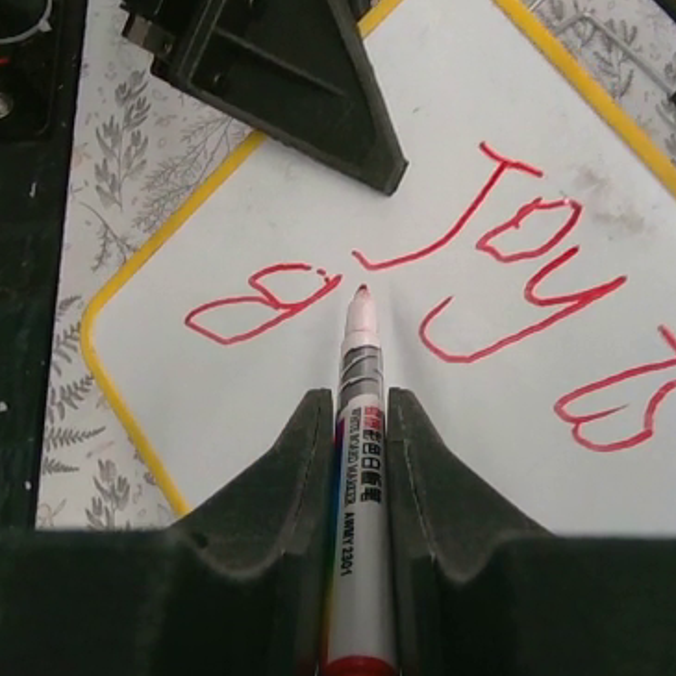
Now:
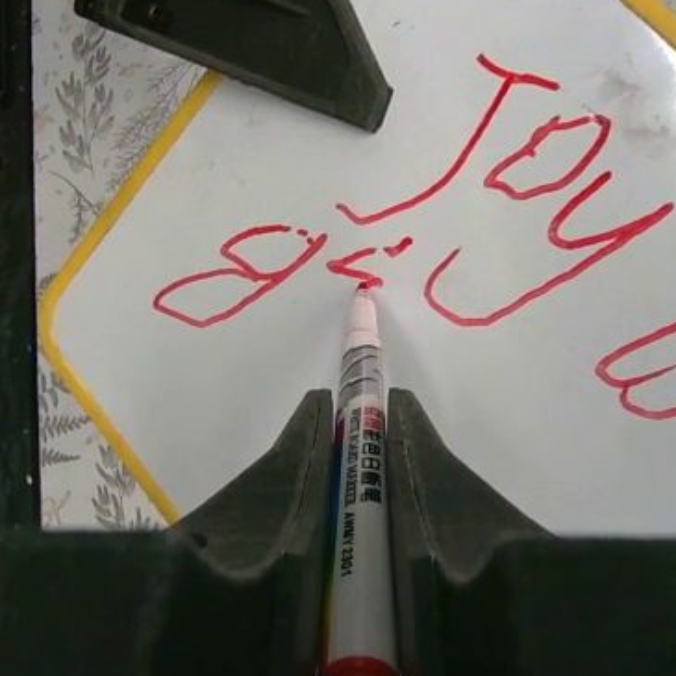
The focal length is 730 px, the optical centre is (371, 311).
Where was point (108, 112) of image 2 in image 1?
[141, 155]
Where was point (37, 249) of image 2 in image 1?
[62, 272]
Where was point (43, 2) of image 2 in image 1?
[93, 50]
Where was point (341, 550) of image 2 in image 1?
on the gripper
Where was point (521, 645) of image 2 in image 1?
on the gripper
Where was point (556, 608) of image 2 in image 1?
on the gripper
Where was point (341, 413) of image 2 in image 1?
on the gripper
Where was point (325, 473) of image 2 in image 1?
on the gripper
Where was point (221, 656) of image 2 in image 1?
on the gripper
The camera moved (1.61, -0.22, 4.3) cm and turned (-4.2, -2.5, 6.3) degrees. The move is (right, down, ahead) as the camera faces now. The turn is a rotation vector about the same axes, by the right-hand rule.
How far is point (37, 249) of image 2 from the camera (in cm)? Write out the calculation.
Same point in image 1: (62, 272)
Lens distortion: small
Corrected for the turn = (62, 272) rotated by (4.2, 2.5, -6.3) degrees = (92, 251)
Disparity in x = 92 - 37 = 55 px
Pixels from centre = 92 - 371 = -279 px
Depth = (focal length * move right - pixels from centre * move ahead) / disparity = (730 * 1.61 - (-279) * 4.3) / 55 = (1175.3 - (-1199.7)) / 55 = 2375 / 55 = 43.2 cm
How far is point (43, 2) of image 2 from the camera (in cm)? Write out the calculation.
Same point in image 1: (93, 50)
Lens distortion: small
Corrected for the turn = (93, 50) rotated by (4.2, 2.5, -6.3) degrees = (92, 24)
Disparity in x = 92 - 43 = 49 px
Pixels from centre = 92 - 371 = -279 px
Depth = (focal length * move right - pixels from centre * move ahead) / disparity = (730 * 1.61 - (-279) * 4.3) / 49 = (1175.3 - (-1199.7)) / 49 = 2375 / 49 = 48.5 cm
